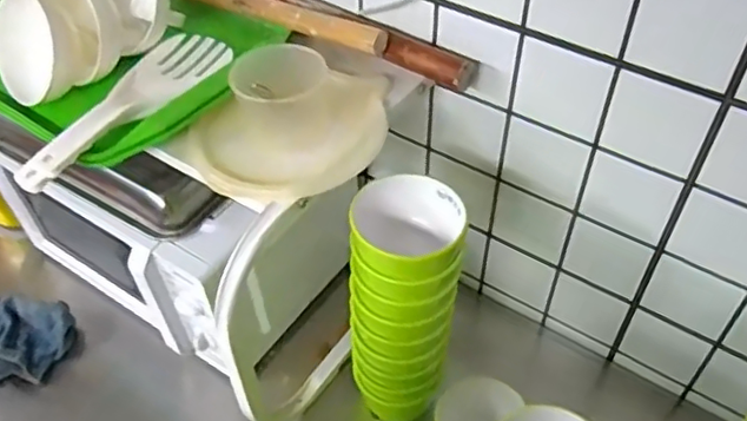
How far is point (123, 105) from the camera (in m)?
0.691
